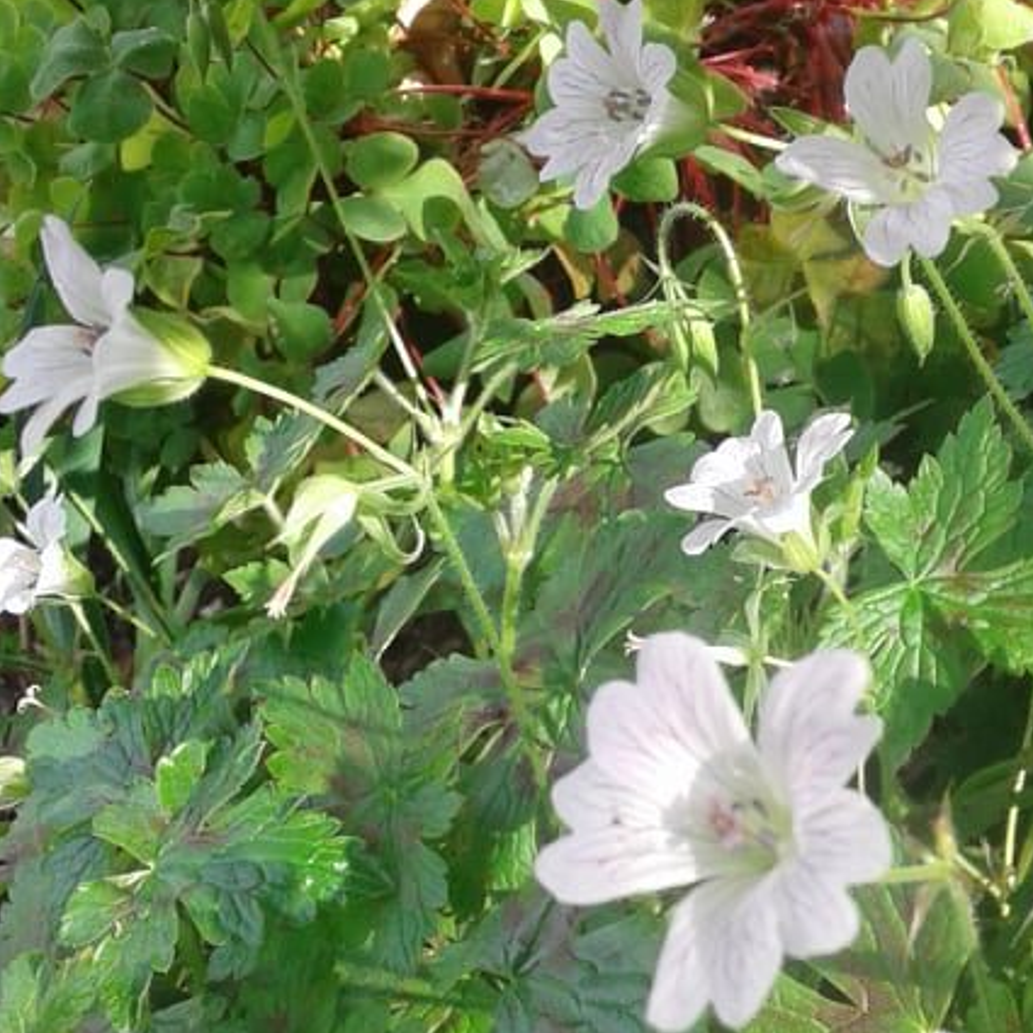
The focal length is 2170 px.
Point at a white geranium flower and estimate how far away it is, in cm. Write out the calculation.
Pixel: (720, 820)
Opposite edges: (710, 650), (715, 1014)
Size in the image = sqrt((715 - 710)^2 + (1014 - 650)^2) = 364 px
True size: about 3.4 cm
Depth = focal length * true size / size in the image = 2170 * 3.4 / 364 = 20.3 cm
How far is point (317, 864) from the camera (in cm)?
25.0
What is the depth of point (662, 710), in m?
0.204
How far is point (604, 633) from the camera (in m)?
0.275
